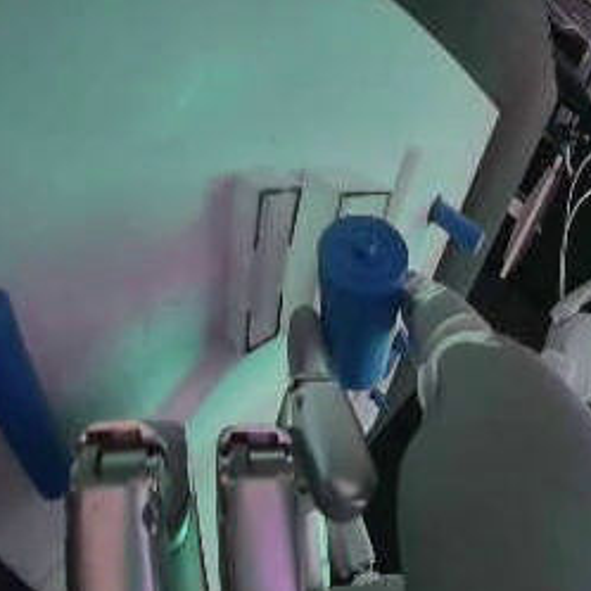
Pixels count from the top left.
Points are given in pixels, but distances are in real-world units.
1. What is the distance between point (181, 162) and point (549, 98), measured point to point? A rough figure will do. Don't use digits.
Sixty-two centimetres.
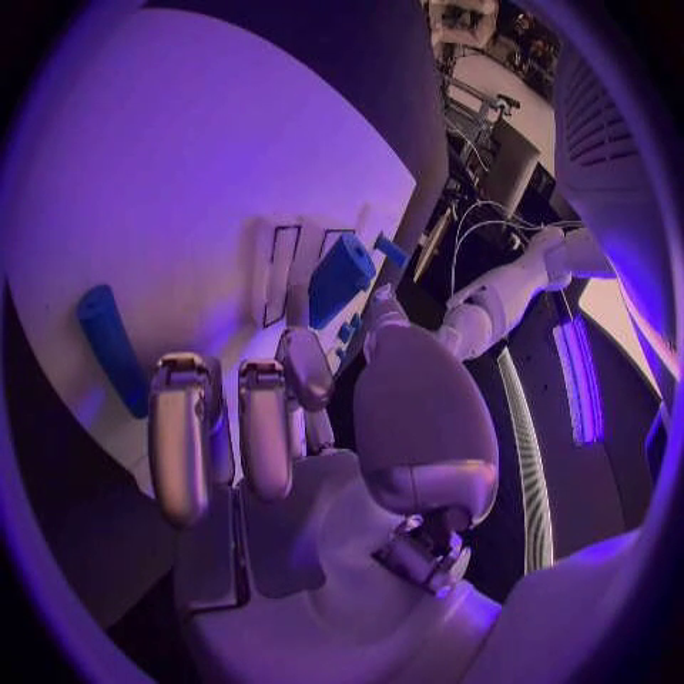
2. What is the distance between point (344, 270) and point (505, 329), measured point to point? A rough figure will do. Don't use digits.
Thirty-eight centimetres.
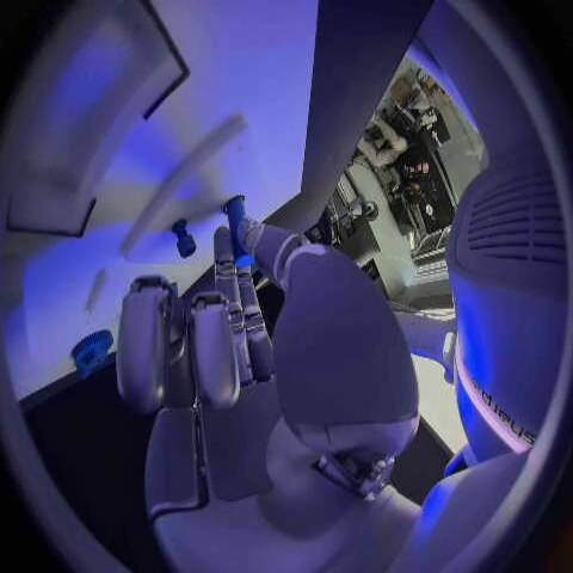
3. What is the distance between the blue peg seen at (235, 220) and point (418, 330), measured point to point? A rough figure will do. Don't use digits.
Forty-seven centimetres.
